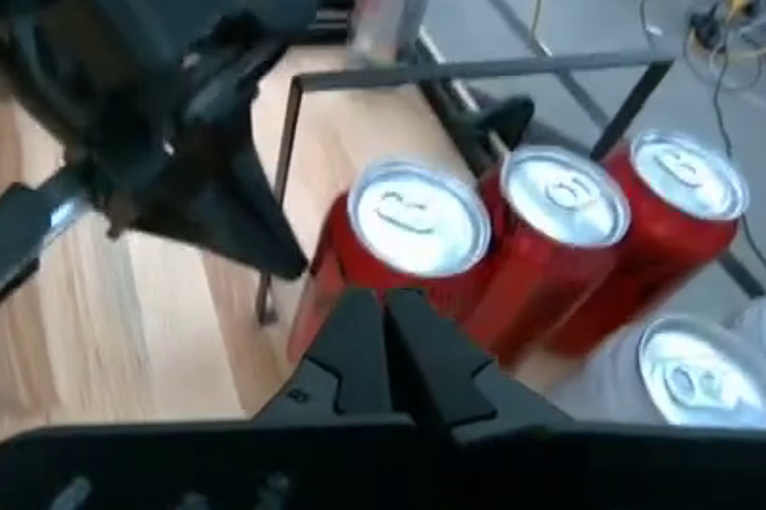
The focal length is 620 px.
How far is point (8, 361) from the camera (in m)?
0.331
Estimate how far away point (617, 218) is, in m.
0.248
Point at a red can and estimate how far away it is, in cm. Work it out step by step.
Location: (406, 222)
Opposite edges: (317, 250), (475, 299)
Apparent size = sqrt((475 - 317)^2 + (299 - 250)^2) = 165 px
Actual size: about 6.3 cm
Distance from the camera = focal length * actual size / apparent size = 620 * 6.3 / 165 = 23.7 cm
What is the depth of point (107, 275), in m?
0.375
